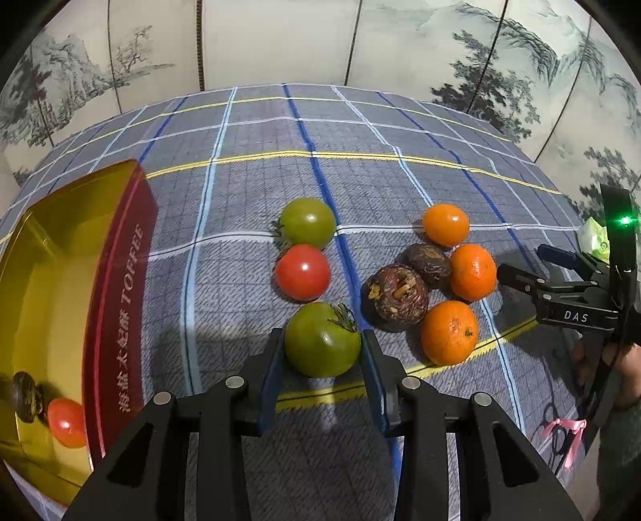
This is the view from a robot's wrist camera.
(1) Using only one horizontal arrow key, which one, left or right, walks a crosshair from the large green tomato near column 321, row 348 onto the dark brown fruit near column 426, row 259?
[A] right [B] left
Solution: [A]
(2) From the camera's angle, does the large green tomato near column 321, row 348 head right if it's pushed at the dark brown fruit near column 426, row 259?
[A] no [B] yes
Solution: [B]
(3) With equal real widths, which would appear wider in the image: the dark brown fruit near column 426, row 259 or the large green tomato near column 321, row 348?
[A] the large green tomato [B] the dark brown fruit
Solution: [A]
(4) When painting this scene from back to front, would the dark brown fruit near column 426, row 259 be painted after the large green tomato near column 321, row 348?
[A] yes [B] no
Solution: [B]
